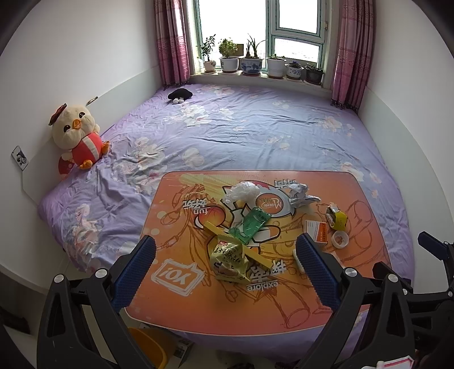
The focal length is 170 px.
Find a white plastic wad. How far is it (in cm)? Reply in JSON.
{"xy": [241, 192], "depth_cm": 36.2}
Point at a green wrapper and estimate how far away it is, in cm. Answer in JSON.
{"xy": [249, 225], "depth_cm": 34.0}
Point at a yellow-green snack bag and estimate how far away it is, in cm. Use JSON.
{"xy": [228, 263], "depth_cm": 26.7}
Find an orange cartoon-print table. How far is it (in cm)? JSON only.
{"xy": [283, 300], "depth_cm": 24.1}
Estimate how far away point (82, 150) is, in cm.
78.7
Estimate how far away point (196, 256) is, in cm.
31.0
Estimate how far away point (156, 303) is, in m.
0.243
